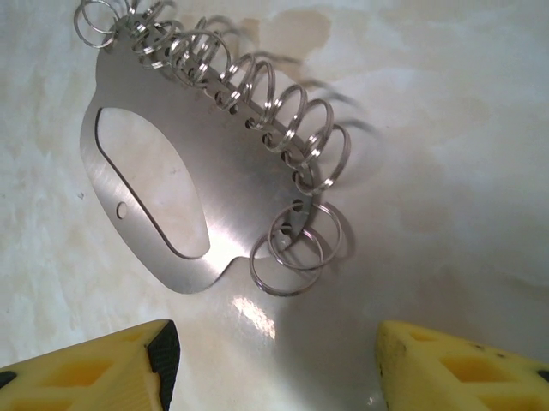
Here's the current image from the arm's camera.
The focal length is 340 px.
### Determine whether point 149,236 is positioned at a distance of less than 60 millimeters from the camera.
No.

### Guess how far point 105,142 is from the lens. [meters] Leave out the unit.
0.169

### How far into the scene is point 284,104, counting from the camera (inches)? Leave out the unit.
4.7

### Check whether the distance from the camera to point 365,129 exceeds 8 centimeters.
Yes.

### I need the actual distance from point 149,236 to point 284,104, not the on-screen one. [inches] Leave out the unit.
3.2

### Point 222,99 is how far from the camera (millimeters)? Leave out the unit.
132

